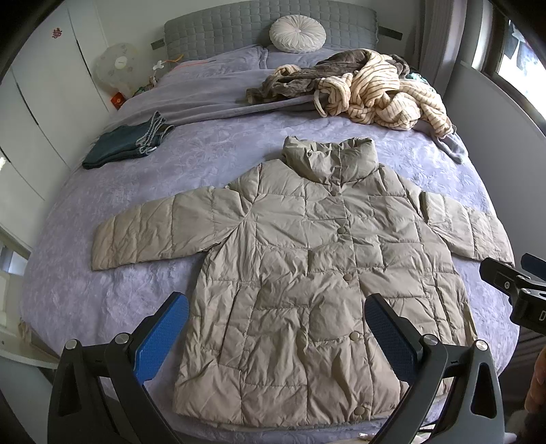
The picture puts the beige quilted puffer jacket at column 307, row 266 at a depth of 338 mm.
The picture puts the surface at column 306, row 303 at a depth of 291 mm.
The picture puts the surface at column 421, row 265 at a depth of 316 mm.
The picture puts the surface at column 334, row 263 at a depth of 336 mm.
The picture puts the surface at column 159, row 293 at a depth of 363 mm.
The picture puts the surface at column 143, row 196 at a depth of 495 mm.
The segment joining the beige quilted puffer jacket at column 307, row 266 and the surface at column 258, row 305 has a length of 101 mm.
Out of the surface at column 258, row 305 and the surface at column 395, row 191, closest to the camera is the surface at column 258, row 305.
